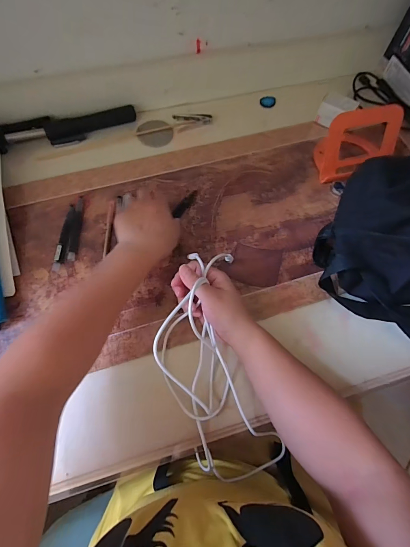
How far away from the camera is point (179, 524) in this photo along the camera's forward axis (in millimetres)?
252

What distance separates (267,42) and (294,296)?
0.486m

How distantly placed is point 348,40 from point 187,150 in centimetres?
40.8

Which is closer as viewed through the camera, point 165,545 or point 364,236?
point 165,545

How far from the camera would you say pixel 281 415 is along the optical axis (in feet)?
1.148

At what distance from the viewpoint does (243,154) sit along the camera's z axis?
1.858ft

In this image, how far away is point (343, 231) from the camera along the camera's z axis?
16.54 inches

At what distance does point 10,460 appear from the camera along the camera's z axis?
0.793ft

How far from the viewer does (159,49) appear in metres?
0.530

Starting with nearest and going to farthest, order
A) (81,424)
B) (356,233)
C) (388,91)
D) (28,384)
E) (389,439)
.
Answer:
(28,384)
(81,424)
(356,233)
(388,91)
(389,439)

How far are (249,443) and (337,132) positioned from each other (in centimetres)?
55.6

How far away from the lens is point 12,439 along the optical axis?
0.247m

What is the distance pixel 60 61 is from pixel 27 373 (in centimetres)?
52.7

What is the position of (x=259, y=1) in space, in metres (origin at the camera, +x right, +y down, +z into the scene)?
(0.093, -0.465, 0.519)

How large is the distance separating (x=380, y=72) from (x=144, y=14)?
50.3 cm

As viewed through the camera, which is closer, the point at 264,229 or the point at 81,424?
the point at 81,424

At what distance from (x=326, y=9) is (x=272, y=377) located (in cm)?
65.0

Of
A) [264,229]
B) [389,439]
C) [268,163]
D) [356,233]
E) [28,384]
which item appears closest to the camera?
[28,384]

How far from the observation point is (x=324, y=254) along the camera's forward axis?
1.490 ft

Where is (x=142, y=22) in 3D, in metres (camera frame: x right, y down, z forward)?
(-0.103, -0.411, 0.497)

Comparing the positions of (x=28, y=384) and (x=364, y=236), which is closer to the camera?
(x=28, y=384)

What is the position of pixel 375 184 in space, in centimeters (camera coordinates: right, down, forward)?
(24.9, -13.0, 44.4)

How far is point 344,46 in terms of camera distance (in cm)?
62.6
